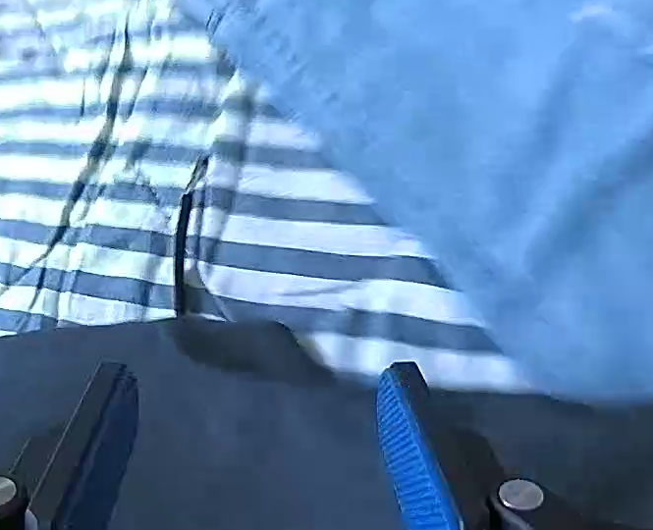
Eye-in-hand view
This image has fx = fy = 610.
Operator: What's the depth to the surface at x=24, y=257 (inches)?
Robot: 9.4
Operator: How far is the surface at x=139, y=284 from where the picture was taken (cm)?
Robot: 22.4
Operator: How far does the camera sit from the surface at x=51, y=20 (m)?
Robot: 0.293
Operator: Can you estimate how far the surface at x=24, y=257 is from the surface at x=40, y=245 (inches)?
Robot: 0.4
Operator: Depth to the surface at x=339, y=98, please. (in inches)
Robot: 9.1
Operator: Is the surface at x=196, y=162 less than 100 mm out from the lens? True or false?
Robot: false
